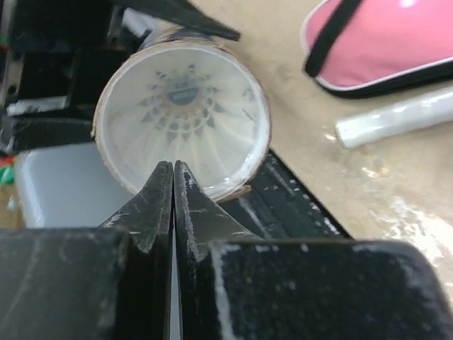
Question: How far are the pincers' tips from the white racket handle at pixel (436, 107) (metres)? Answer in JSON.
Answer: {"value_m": 0.241}

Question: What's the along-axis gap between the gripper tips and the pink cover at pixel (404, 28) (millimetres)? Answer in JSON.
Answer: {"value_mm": 169}

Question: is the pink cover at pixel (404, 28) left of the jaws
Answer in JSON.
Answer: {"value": false}

